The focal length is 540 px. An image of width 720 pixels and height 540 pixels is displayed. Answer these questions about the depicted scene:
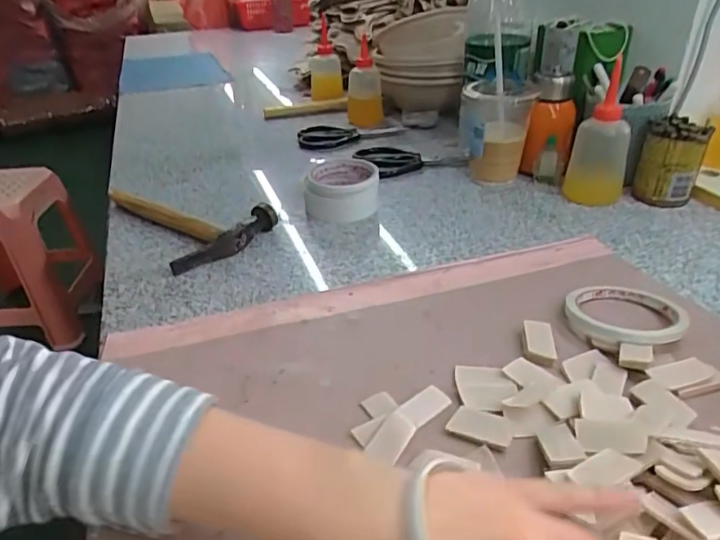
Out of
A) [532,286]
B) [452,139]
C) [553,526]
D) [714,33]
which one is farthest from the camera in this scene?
[452,139]

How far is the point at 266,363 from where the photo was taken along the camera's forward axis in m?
0.455

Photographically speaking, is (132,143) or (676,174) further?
(132,143)

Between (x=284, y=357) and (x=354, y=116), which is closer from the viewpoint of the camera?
(x=284, y=357)

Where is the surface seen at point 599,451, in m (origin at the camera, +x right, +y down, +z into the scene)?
(0.152, 0.116, 0.347)

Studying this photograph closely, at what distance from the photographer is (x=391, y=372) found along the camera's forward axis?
0.434 m

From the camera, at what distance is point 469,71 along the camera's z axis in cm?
72.8

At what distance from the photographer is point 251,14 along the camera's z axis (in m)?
2.429

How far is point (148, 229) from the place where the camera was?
67.6 centimetres

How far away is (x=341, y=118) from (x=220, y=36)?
1.743 meters

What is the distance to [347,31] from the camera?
4.241 feet

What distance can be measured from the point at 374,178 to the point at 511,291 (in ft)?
0.728

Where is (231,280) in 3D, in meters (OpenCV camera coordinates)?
(-0.137, 0.011, 0.567)

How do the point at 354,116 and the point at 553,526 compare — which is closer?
the point at 553,526

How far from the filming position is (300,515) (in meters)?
0.268

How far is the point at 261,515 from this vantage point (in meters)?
0.272

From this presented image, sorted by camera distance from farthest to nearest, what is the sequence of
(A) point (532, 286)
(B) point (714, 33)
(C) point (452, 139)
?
(C) point (452, 139) > (B) point (714, 33) > (A) point (532, 286)

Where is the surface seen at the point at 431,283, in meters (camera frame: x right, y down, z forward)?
(0.071, 0.013, 0.540)

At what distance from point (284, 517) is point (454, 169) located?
603mm

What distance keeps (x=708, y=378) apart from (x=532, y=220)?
27.6 cm

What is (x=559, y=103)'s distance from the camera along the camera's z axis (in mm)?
689

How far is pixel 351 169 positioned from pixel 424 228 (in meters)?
0.146

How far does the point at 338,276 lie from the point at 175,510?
1.056 feet
